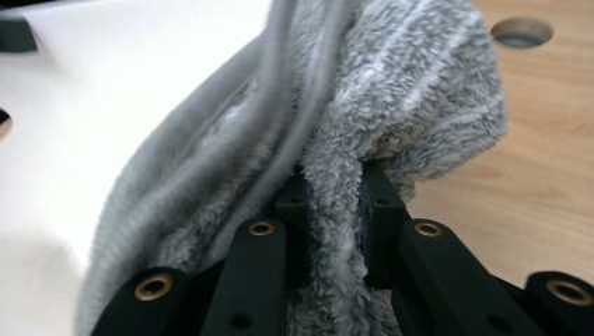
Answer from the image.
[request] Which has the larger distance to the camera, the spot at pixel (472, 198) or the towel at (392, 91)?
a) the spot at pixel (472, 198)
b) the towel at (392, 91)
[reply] a)
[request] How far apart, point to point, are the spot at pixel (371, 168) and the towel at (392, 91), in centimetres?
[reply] 2.3 cm
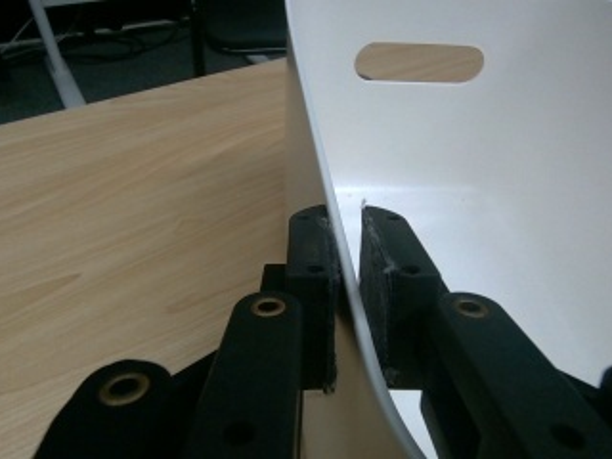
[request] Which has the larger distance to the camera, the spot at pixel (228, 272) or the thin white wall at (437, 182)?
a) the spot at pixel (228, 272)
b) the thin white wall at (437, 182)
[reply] b)
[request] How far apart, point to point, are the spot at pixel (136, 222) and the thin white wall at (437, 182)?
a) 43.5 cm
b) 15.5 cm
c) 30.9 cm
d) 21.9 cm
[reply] d)
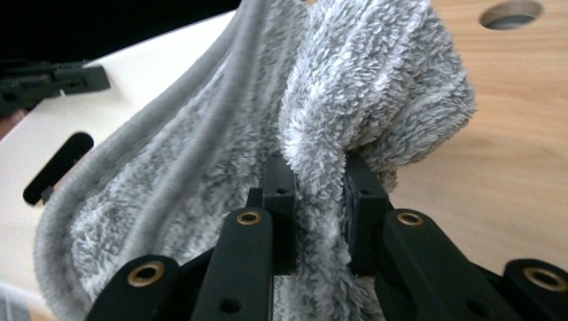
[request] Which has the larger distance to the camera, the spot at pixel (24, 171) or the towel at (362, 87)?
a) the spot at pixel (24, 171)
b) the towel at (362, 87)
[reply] a)
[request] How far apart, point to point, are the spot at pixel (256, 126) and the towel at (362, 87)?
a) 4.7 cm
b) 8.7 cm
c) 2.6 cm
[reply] a)
